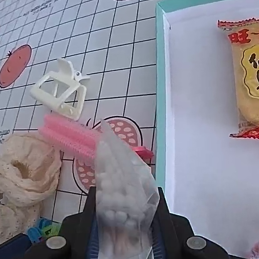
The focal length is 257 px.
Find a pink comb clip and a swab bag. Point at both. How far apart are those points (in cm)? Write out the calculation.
Pink comb clip: pixel (68, 137), depth ≈ 21.1 cm
Swab bag: pixel (123, 200), depth ≈ 9.1 cm
Difference across the image ≈ 4.9 cm
Depth difference = 21.1 - 9.1 = 12.0 cm
Total distance = √(difference across the image² + depth difference²) = √(4.9² + 12.0²) = 13.0 cm
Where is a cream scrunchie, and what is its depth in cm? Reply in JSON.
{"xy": [18, 187], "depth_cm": 19.6}
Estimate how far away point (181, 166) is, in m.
0.177
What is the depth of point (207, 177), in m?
0.166
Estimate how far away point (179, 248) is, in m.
0.077
